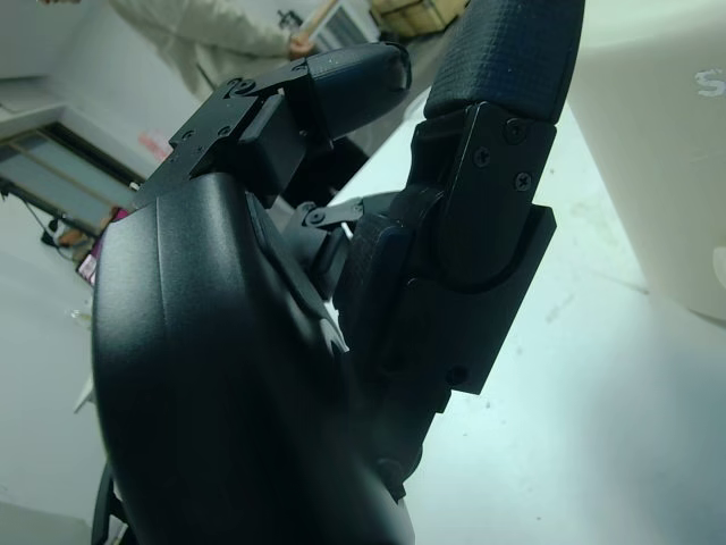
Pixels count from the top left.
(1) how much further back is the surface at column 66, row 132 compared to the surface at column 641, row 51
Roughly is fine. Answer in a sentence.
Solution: The difference in camera distance, the surface at column 66, row 132 minus the surface at column 641, row 51, is 3.9 metres.
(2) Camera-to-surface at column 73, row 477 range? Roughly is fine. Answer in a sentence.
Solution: From where the picture was taken, the surface at column 73, row 477 is about 2.0 metres away.
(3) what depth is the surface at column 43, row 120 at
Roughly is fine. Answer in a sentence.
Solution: Relative to the camera, the surface at column 43, row 120 sits at a depth of 3.7 metres.
